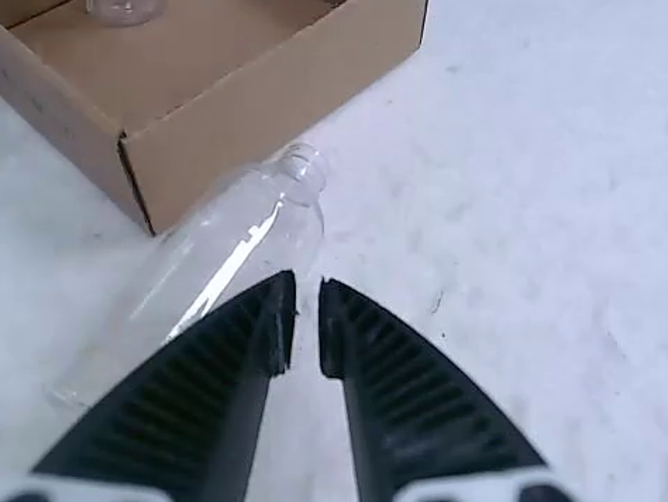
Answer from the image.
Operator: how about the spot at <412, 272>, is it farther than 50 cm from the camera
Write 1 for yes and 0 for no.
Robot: 0
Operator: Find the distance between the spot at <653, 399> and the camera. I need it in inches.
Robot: 7.6
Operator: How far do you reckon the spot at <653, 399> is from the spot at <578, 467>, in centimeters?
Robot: 3.3
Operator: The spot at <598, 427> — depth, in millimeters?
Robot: 189
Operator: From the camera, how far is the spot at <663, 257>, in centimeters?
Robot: 22.2
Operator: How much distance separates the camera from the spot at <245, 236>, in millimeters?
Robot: 217
